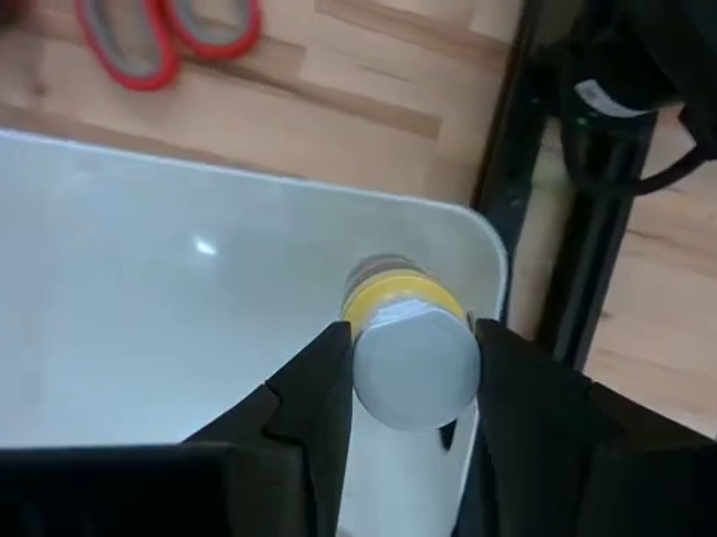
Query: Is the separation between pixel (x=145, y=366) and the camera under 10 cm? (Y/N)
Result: N
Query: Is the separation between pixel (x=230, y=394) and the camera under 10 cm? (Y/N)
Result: N
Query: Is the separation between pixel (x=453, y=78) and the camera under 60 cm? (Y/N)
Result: Y
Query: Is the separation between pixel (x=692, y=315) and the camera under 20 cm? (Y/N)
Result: N
